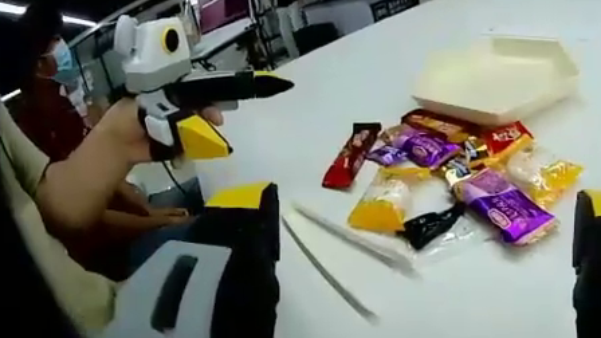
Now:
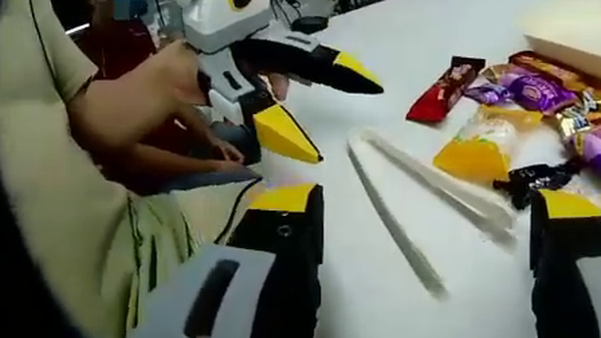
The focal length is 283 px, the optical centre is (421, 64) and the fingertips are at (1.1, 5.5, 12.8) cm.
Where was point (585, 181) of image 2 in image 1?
[469, 220]
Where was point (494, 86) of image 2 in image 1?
[389, 148]
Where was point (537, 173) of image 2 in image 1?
[427, 220]
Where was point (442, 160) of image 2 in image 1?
[353, 219]
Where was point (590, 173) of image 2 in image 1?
[473, 213]
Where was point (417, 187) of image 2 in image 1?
[339, 241]
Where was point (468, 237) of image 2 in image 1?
[384, 275]
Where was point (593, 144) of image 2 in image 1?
[469, 191]
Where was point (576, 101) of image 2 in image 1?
[459, 151]
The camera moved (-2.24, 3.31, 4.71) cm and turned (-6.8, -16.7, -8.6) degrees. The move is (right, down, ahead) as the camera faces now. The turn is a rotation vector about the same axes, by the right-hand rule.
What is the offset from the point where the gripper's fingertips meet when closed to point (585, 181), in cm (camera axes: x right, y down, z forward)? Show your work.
Match in image 1: (469, 220)
Lens distortion: too large to triangulate
Estimated depth ~ 13.5 cm
Right of the camera ~ 9.6 cm
Down from the camera ~ 6.8 cm
From the fingertips = (right, down, depth) - fingertips = (9.6, 6.8, 13.5) - (1.1, 5.5, 12.8) = (8.5, 1.3, 0.7) cm
Would the fingertips close on that exact spot? no
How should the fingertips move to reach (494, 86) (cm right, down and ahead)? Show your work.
Match in image 1: (389, 148)
Lens distortion: too large to triangulate
Estimated depth ~ 23.4 cm
Right of the camera ~ 6.2 cm
Down from the camera ~ 1.8 cm
From the fingertips = (right, down, depth) - fingertips = (6.2, 1.8, 23.4) - (1.1, 5.5, 12.8) = (5.1, -3.7, 10.6) cm
Would the fingertips close on that exact spot? no
